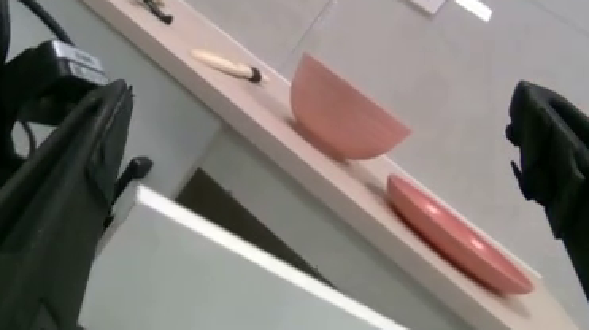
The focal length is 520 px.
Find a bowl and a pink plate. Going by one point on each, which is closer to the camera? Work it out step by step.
Bowl: at (346, 126), depth ≈ 50.0 cm
Pink plate: at (442, 229), depth ≈ 43.4 cm
Depths: 43.4 < 50.0
Closer: pink plate
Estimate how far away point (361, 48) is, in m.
1.00
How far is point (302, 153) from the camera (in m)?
0.43
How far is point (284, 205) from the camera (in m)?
0.42
